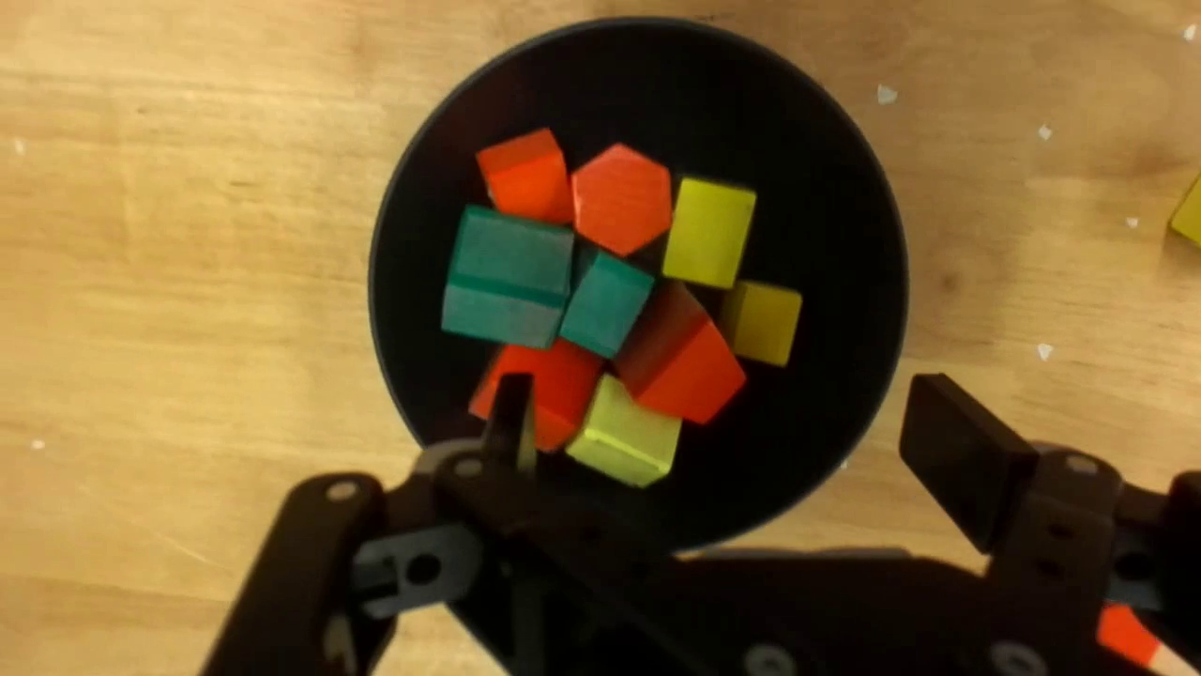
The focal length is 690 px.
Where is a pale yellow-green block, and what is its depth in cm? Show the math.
Position in the image: (715, 207)
Opposite edges: (698, 282), (719, 184)
Span in the image = √((719 - 698)² + (282 - 184)²) = 100 px
Actual span ≈ 3.5 cm
Distance from the camera = focal length × actual span / span in the image = 690 × 3.5 / 100 = 24.1 cm
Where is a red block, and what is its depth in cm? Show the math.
Position in the image: (677, 364)
Opposite edges: (638, 321), (722, 405)
Span in the image = √((722 - 638)² + (405 - 321)²) = 119 px
Actual span ≈ 4.4 cm
Distance from the camera = focal length × actual span / span in the image = 690 × 4.4 / 119 = 25.5 cm
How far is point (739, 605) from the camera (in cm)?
7.6
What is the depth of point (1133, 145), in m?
0.264
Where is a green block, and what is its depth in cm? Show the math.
Position in the image: (510, 259)
Opposite edges: (497, 341), (522, 219)
Span in the image = √((522 - 497)² + (341 - 219)²) = 125 px
Actual span ≈ 4.4 cm
Distance from the camera = focal length × actual span / span in the image = 690 × 4.4 / 125 = 24.3 cm
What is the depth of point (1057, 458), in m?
0.119
